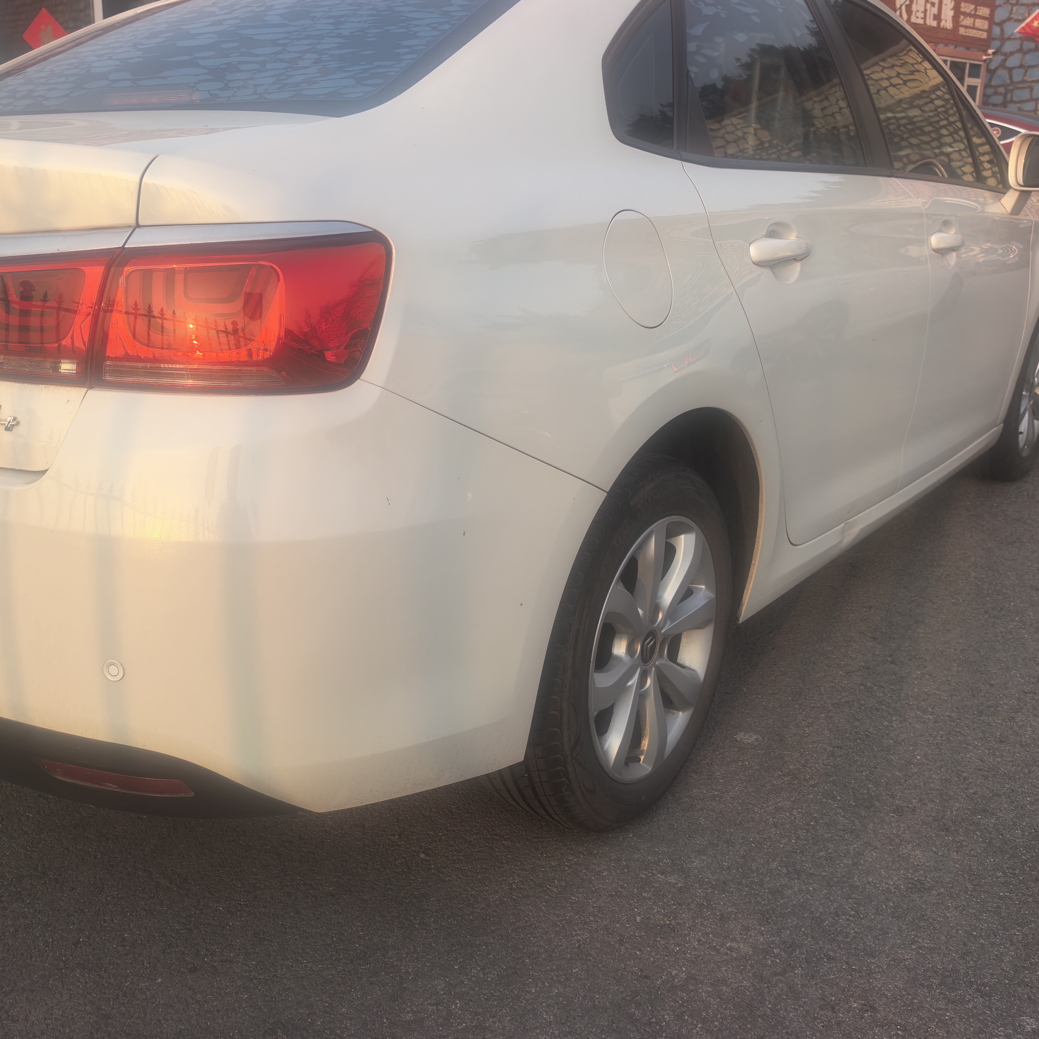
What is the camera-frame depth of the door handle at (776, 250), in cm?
193.6
